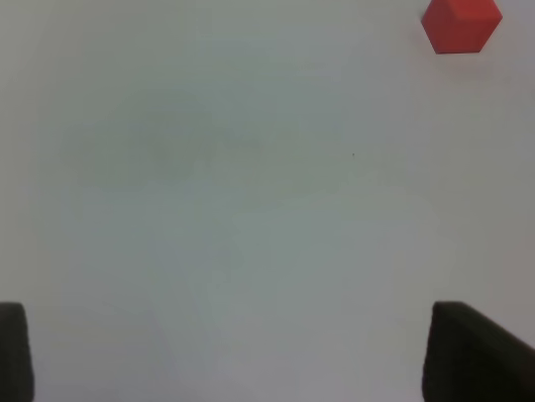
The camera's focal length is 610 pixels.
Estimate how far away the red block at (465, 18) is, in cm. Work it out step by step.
Actual size ~ 6.2 cm
Endpoints: (423, 18), (501, 18)
Size in pixels = 501 - 423 = 78 px
Distance from the camera = focal length * actual size / size in pixels = 610 * 6.2 / 78 = 48.5 cm
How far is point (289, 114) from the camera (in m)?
0.46
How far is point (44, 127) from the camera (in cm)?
42.5
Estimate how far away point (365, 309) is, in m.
0.37
